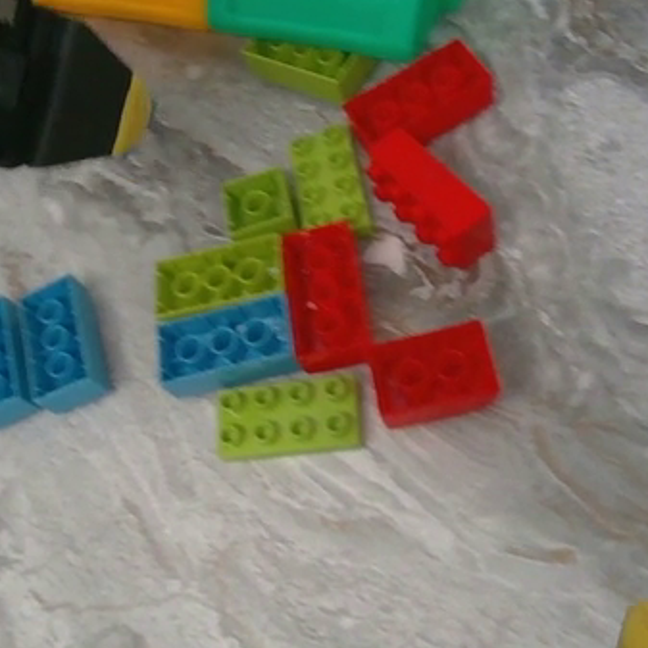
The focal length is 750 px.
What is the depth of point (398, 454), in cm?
31.5
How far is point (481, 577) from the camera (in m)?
0.286
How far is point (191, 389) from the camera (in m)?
0.348
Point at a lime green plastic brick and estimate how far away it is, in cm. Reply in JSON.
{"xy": [304, 416], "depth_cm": 32.2}
